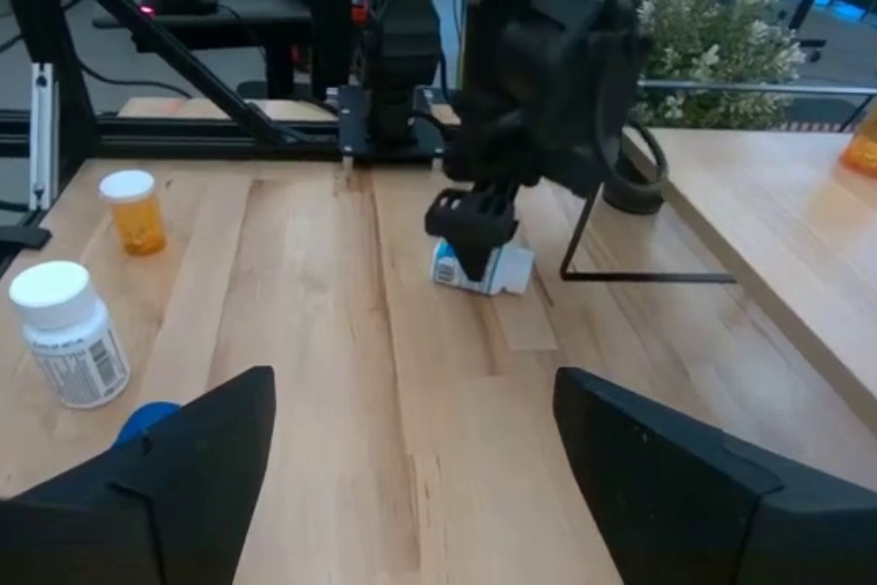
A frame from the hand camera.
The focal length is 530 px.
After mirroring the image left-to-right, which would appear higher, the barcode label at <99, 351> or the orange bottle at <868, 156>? The orange bottle.
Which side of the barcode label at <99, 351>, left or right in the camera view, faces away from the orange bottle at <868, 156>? Left.
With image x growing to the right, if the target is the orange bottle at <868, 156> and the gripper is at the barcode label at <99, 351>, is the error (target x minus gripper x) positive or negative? Positive.
